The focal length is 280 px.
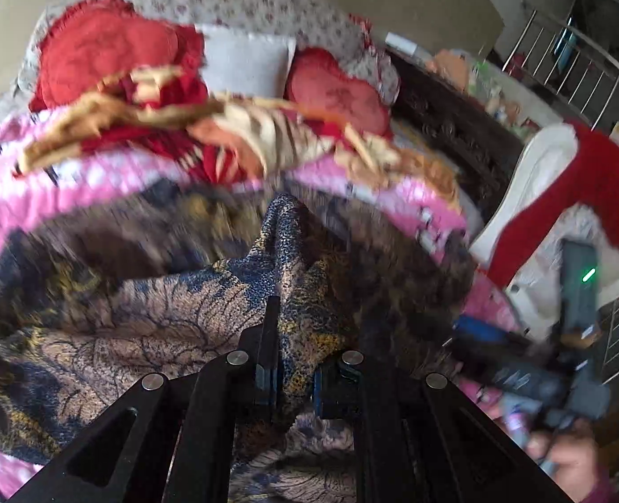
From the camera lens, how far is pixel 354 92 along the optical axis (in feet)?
2.539

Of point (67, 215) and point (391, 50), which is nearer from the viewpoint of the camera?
point (67, 215)

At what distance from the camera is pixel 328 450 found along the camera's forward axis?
0.184 meters

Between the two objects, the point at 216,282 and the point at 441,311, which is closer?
the point at 216,282

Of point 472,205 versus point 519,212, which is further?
point 472,205

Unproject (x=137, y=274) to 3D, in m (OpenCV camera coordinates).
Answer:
(-0.128, 0.019, 0.177)

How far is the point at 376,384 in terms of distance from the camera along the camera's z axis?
0.222ft

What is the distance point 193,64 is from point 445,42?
5.551 feet

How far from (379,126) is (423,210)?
0.398 metres

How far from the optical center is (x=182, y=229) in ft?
0.688

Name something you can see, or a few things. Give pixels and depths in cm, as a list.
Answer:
- crumpled red-and-yellow blanket (229,136): 28.4 cm
- white pillow (246,60): 55.0 cm

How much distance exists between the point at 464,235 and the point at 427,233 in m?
0.284

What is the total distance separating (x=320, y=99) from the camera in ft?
2.369

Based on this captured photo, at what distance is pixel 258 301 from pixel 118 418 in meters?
0.098

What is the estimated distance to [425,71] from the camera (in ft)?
3.164

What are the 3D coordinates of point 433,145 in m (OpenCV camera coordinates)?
(0.577, -0.476, 1.103)

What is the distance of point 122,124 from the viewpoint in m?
0.215

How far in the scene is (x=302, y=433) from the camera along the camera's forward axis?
18.2 cm
